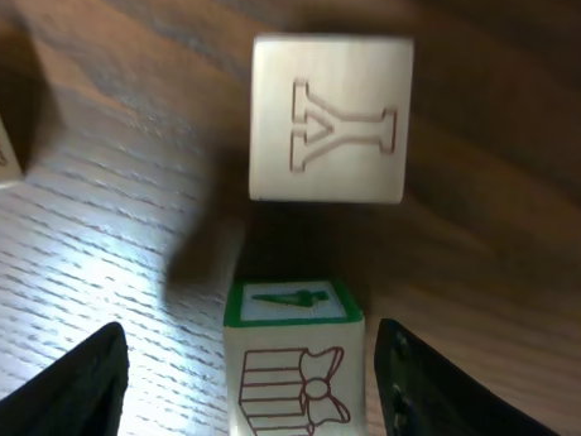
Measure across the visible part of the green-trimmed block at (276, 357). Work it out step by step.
True size ≈ 2.9 cm
Endpoints: (225, 357), (364, 357)
Apparent size = 364 - 225 = 139 px
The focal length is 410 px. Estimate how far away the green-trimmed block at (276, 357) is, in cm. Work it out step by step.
Depth = focal length × true size / apparent size = 410 × 2.9 / 139 = 8.6 cm
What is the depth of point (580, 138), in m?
0.10
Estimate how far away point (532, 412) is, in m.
0.12
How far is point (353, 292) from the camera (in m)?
0.11
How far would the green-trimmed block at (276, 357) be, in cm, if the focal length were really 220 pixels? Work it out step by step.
Depth = focal length × true size / apparent size = 220 × 2.9 / 139 = 4.6 cm
